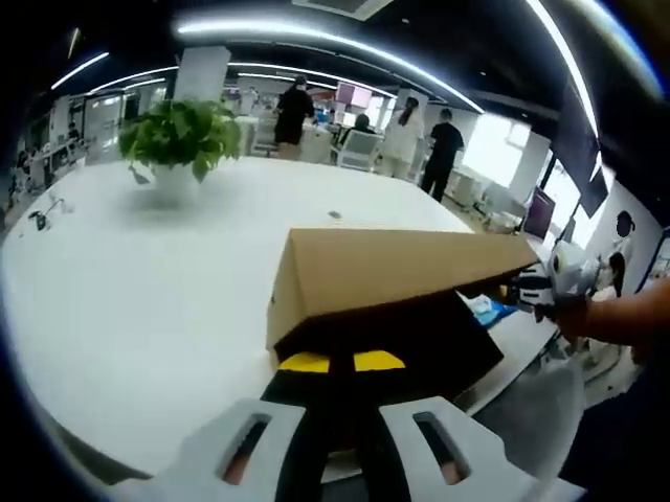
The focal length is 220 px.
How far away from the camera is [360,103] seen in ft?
9.702

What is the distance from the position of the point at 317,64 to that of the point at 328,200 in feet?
21.120

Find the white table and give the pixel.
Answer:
(136,303)

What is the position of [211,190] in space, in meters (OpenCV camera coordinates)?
(-0.421, -0.188, 0.600)

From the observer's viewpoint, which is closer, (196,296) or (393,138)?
(196,296)

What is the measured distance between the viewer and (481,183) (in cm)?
413.6

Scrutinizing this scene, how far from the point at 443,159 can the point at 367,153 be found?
121.3 centimetres

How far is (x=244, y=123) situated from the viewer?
7.953ft

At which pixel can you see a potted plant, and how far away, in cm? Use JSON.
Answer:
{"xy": [180, 141], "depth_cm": 35.8}

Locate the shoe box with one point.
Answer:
[387, 314]

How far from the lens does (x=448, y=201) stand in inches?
169.98

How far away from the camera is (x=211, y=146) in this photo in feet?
1.480

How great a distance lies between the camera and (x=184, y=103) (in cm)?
32.4

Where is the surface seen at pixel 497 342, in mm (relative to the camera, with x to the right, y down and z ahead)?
(347, 209, 374)

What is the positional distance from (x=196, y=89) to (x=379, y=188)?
5304mm

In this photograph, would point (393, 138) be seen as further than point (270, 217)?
Yes

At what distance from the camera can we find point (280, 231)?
51.4 cm

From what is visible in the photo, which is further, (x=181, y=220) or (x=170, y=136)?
(x=181, y=220)

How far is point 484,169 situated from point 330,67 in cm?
501.5

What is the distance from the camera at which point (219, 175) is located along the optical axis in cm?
71.5
